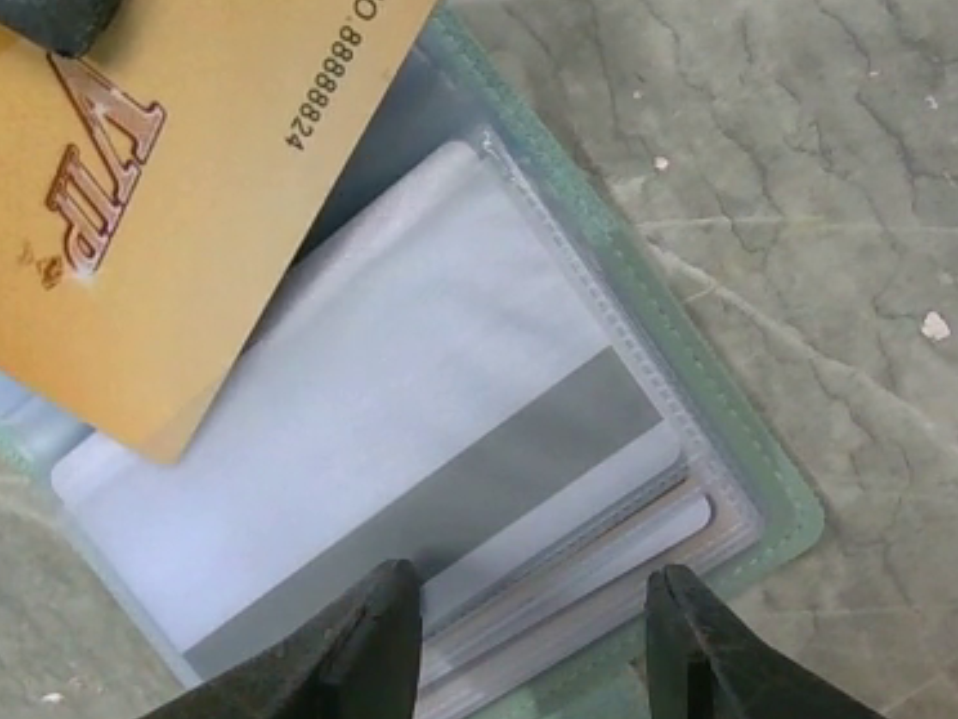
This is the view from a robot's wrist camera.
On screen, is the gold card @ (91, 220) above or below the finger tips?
above
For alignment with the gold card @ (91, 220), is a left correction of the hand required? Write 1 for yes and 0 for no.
1
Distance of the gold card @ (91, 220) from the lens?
13.6 cm
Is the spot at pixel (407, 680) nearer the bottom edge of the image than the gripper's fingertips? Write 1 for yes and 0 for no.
1
